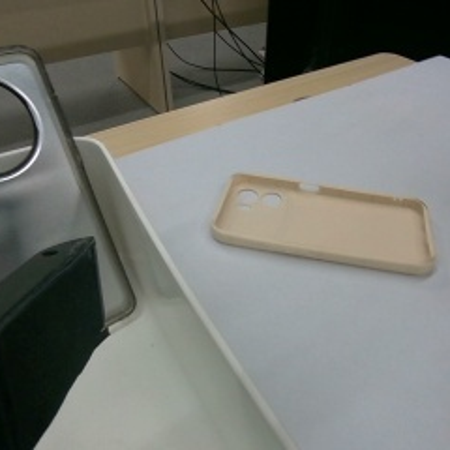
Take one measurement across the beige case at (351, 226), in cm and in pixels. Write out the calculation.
True size ≈ 16.9 cm
Endpoints: (219, 206), (432, 239)
Size in pixels = √((432 − 219)² + (239 − 206)²) = 216 px
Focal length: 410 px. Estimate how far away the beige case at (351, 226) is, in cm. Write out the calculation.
Distance = focal length × true size ÷ size in pixels = 410 × 16.9 ÷ 216 = 32.1 cm
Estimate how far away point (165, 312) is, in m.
0.211
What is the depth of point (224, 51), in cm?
218.1
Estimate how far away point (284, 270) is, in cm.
29.3
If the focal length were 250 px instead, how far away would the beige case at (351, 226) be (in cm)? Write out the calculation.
Distance = focal length × true size ÷ size in pixels = 250 × 16.9 ÷ 216 = 19.6 cm
